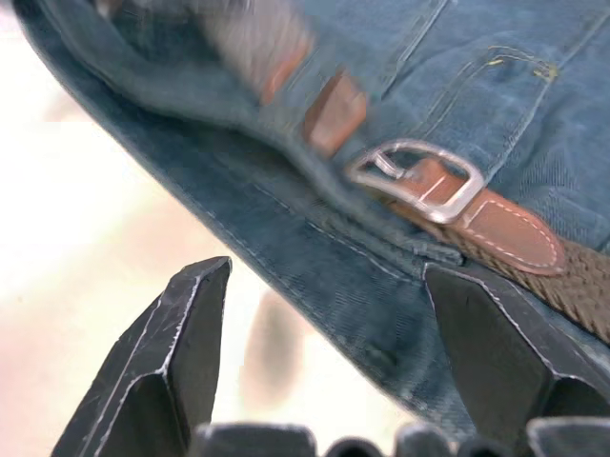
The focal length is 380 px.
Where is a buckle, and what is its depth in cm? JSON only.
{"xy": [443, 213], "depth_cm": 11.9}
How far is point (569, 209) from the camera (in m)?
0.14
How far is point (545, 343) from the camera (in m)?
0.06
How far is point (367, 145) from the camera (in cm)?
14.8
